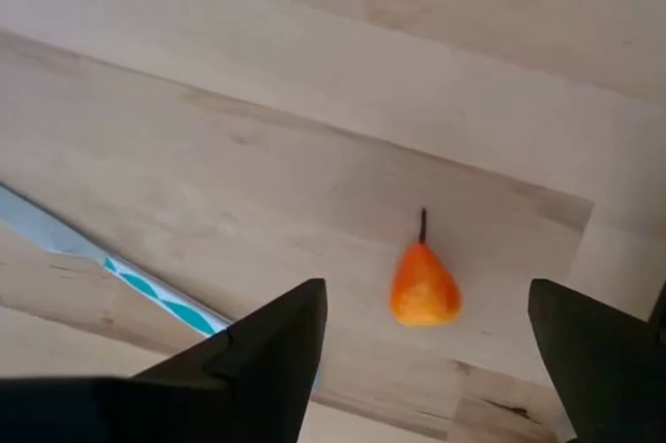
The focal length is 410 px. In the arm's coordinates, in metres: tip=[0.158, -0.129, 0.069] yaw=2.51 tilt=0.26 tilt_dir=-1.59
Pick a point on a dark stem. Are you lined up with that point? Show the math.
Dark stem: at (424, 226)
Going straight down, the gripper lands at: (443, 248)
Error right in the image ~ -0.008 m
Error up in the image ~ 0.010 m
Image right, in the arm's axes = (cos(yaw), sin(yaw)) = (cos(2.51), sin(2.51)) = (-0.807, 0.590)
Image up, in the arm's axes = (-sin(yaw), cos(yaw)) = (-0.590, -0.807)
Move = error right * image right + error up * image up = -0.008 * (-0.807, 0.590) + 0.010 * (-0.590, -0.807) = (0.001, -0.013) m
Goal = tip + move = (0.158, -0.129) + (0.001, -0.013) = (0.159, -0.142) m
Length of the move = sqrt(0.001**2 + (-0.013)**2) = 0.013 m
Lined up (within 0.02 m)? 0.013 < 0.02, so yes
